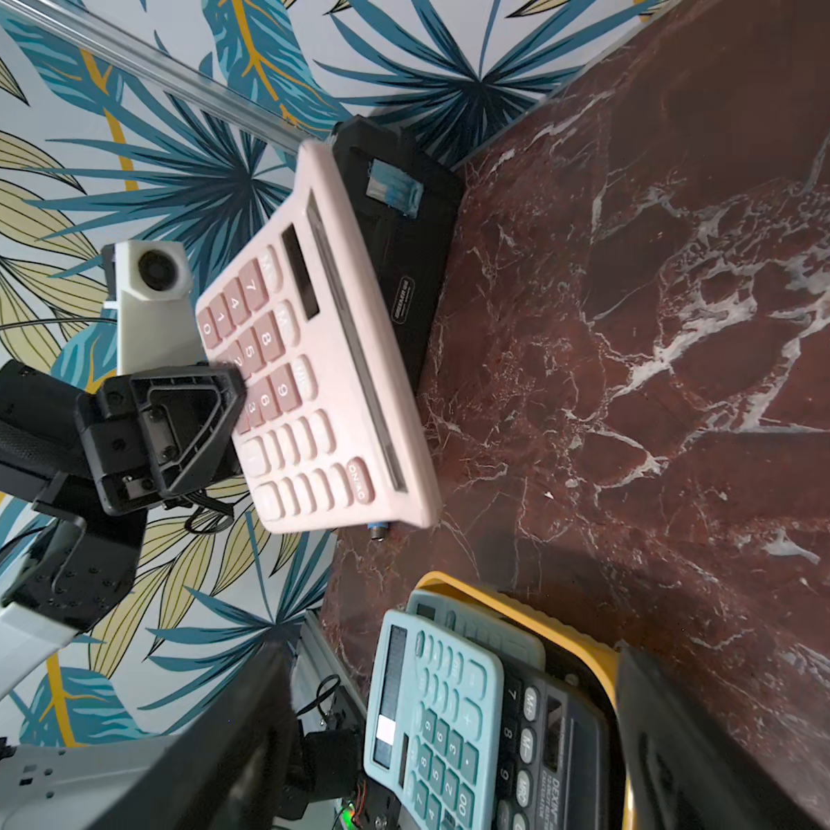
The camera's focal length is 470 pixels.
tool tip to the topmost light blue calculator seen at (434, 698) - 28.1 centimeters
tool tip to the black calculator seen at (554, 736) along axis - 10.0 centimeters
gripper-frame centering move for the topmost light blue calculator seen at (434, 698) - 1.2 centimeters left / 23.7 centimeters down
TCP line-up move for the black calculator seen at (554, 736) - 6.0 centimeters right / 19.0 centimeters down
